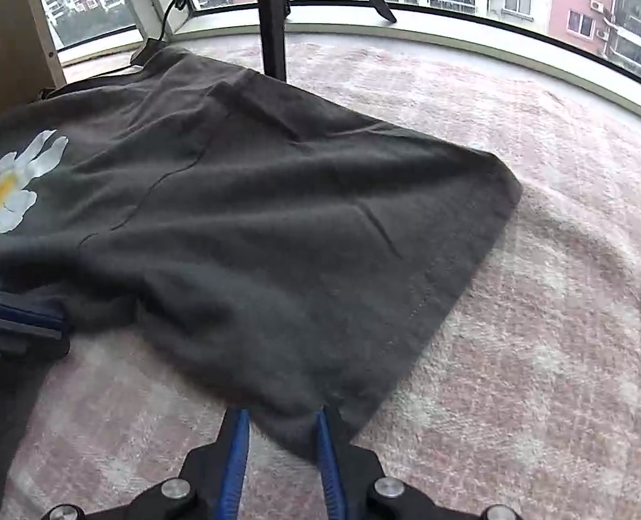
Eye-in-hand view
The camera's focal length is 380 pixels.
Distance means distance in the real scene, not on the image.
From point x=588, y=278 to point x=391, y=36 it is 27.5 centimeters.
The camera is separated from point x=391, y=36 by 30.8 centimeters.
The direct distance between point x=12, y=276 and point x=504, y=343 works out to 27.0 centimeters.
In camera coordinates, point x=556, y=514 has a depth of 9.6 centimeters.
